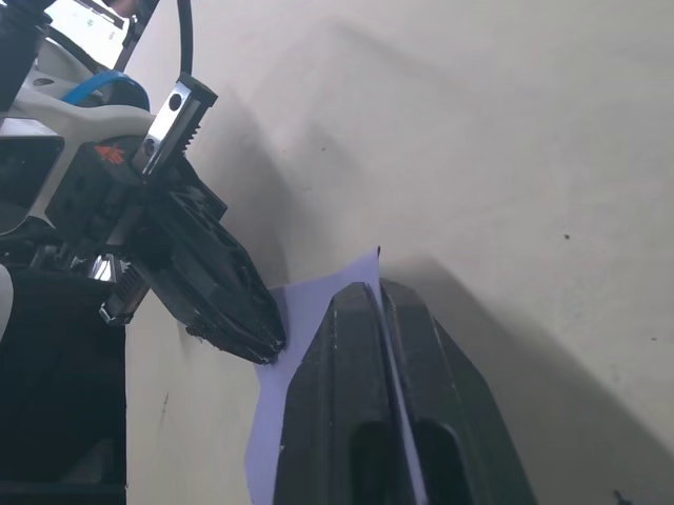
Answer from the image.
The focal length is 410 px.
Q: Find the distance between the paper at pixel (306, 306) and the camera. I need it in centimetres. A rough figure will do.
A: 14
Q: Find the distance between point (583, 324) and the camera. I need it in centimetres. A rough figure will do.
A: 8
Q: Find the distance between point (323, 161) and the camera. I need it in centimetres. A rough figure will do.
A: 16
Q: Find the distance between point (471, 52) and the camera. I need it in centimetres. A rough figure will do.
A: 13
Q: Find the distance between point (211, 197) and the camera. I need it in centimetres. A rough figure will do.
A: 18
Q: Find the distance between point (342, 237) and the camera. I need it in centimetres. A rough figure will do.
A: 14
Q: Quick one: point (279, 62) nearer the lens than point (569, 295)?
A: No
